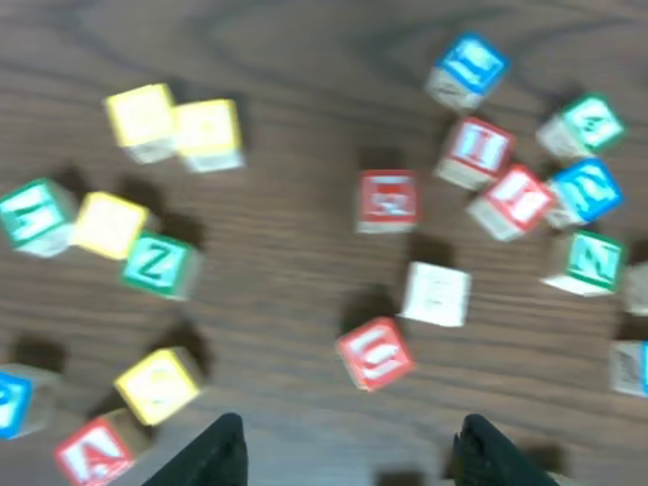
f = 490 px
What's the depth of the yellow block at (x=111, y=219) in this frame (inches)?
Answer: ~10.2 inches
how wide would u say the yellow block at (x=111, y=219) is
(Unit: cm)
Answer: ~3.2 centimetres
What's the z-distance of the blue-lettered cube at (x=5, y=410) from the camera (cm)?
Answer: ~24.3 centimetres
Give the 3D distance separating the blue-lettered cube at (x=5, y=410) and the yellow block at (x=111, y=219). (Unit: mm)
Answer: ~109 millimetres
